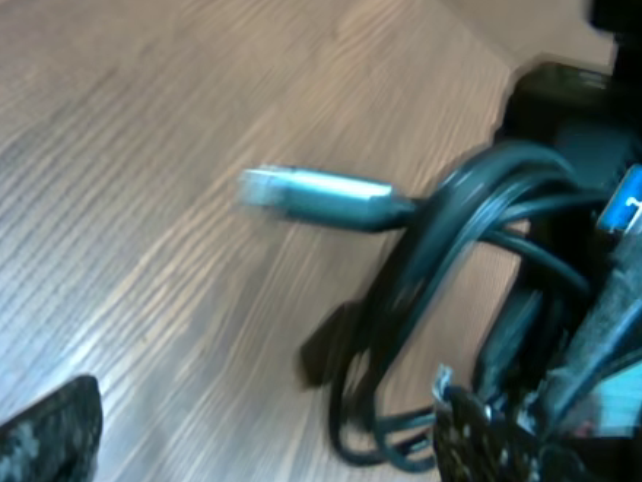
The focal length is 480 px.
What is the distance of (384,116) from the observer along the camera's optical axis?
53.1cm

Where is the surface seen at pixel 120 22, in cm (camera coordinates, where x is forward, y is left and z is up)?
(39.2, 17.4, 18.9)

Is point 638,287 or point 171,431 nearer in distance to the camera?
point 638,287

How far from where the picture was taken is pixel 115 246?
32.0cm

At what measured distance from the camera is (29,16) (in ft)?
1.143

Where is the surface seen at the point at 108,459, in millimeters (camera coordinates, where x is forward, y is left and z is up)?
(270, 126, -130)

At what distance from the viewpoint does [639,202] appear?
0.124m

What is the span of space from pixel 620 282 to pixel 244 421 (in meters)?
0.264

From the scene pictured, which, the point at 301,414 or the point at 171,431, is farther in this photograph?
the point at 301,414

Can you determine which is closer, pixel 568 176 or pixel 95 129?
pixel 568 176

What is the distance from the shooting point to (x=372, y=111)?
1.720 ft

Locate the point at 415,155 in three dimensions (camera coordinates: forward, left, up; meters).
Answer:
(0.533, -0.102, 0.094)

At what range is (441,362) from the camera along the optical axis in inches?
17.19

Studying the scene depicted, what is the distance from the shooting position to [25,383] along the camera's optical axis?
26.1 cm

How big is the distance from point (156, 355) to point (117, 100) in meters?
0.204

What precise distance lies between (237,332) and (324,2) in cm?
41.2

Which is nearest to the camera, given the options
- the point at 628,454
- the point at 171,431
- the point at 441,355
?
the point at 171,431

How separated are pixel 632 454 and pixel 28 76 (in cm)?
50.9

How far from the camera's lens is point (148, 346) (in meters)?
0.306

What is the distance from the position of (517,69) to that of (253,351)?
2.060ft

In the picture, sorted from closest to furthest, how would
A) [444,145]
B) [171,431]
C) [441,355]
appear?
[171,431], [441,355], [444,145]

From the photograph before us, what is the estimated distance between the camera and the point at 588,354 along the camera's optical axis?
124 millimetres
